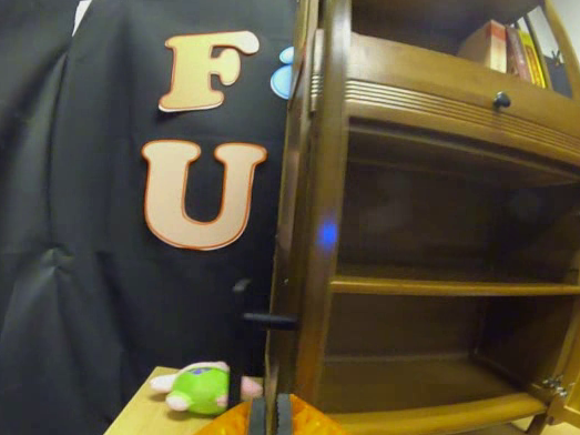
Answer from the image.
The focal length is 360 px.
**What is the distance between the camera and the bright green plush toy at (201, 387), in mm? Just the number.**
615

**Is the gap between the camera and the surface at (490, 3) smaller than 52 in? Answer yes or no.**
Yes.

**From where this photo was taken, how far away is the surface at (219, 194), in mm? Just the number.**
893

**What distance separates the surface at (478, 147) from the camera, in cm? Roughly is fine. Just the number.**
43

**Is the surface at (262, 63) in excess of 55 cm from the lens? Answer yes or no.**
Yes.

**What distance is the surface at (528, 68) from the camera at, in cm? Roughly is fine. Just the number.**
58

